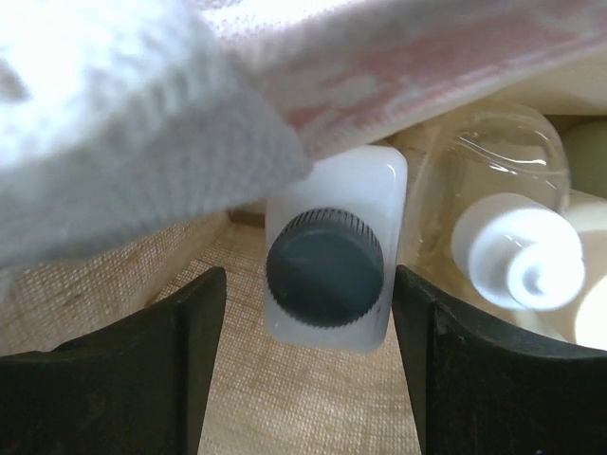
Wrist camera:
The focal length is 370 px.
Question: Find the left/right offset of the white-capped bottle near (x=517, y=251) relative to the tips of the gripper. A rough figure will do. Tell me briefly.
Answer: Close to 5 centimetres to the right.

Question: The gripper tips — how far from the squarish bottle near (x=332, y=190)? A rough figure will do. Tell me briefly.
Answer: 5 centimetres from the fingertips.

